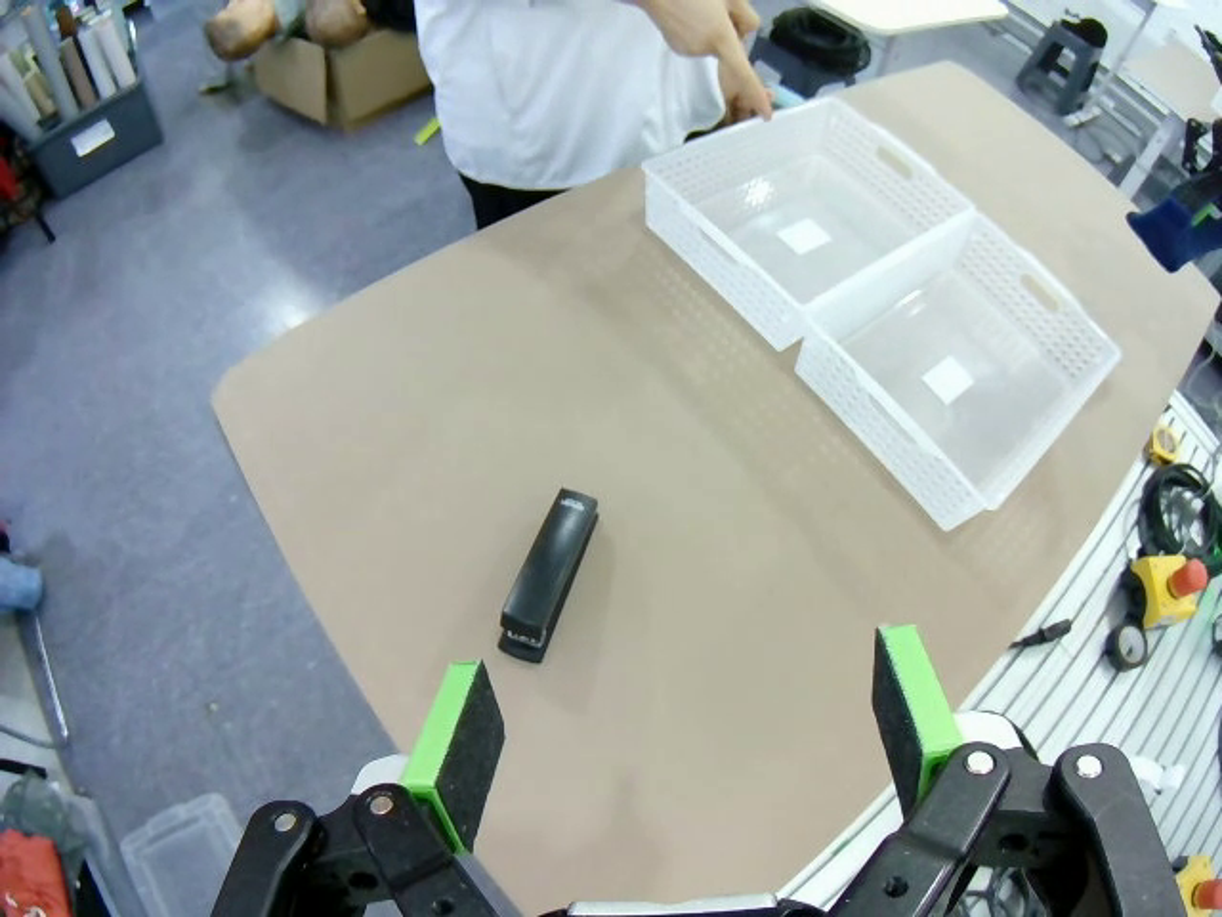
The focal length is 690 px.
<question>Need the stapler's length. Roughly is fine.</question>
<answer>12 cm.</answer>
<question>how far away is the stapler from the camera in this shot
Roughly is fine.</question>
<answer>45 cm.</answer>
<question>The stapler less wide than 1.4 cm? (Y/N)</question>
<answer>N.</answer>
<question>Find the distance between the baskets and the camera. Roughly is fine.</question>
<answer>58 cm.</answer>
